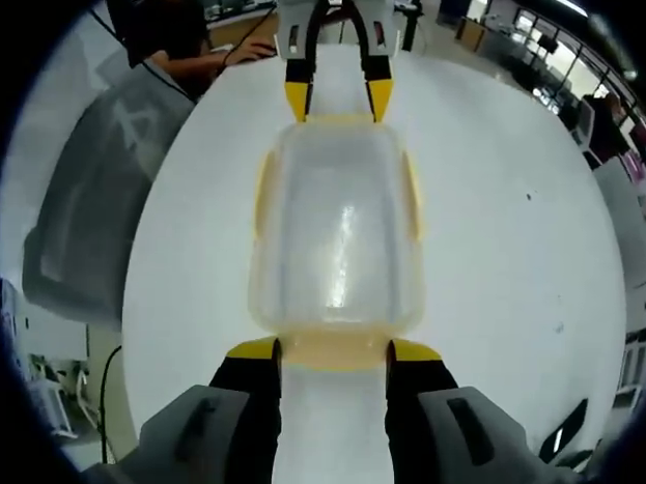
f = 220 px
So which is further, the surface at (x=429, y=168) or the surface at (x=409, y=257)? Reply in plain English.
The surface at (x=429, y=168) is the more distant one.
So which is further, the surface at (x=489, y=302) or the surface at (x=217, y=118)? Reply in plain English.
The surface at (x=217, y=118) is the more distant one.
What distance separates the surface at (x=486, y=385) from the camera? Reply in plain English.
Looks like 14.7 centimetres.
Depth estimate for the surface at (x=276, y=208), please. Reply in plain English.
I'd say 21.9 centimetres.
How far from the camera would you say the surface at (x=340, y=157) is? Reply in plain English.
About 23.0 centimetres from the camera.
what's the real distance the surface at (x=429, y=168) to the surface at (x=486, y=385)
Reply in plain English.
~26.6 centimetres
